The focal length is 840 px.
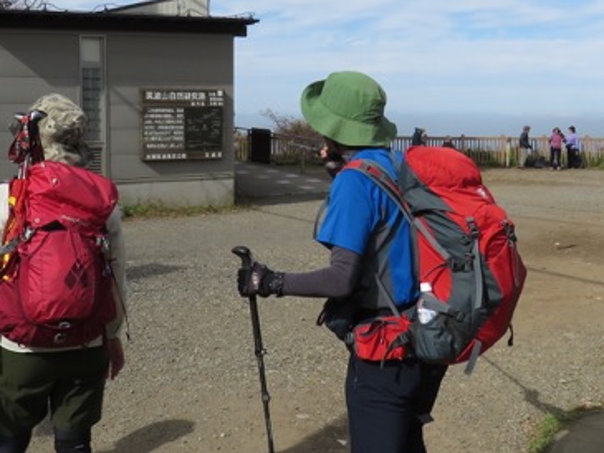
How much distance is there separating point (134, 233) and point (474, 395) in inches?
305

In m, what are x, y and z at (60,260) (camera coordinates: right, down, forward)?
(-0.80, 0.11, 2.79)

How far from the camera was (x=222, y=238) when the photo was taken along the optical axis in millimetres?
12012

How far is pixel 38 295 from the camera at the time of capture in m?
2.75

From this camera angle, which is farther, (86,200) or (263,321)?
(263,321)

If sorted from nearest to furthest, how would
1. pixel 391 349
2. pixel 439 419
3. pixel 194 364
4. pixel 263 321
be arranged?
pixel 391 349, pixel 439 419, pixel 194 364, pixel 263 321

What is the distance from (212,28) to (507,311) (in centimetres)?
1258

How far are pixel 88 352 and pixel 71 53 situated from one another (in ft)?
38.1

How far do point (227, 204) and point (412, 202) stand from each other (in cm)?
1261

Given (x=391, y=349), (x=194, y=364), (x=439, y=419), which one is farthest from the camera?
(x=194, y=364)

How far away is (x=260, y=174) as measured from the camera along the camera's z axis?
21.9 meters

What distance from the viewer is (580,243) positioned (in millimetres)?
11306

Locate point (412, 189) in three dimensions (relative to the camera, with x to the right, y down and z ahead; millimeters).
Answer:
(366, -126, 2791)

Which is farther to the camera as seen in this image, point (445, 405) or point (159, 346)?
point (159, 346)

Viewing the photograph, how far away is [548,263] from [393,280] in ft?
25.2

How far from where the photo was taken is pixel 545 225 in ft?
42.7

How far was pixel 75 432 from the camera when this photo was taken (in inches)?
120

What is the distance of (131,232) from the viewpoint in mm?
12457

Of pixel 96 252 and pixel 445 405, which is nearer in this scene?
pixel 96 252

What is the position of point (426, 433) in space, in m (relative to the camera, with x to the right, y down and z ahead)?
(0.68, 1.14, 4.73)

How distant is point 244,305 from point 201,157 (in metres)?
7.34

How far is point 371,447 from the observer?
2.84 meters

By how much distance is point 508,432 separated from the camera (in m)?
4.78
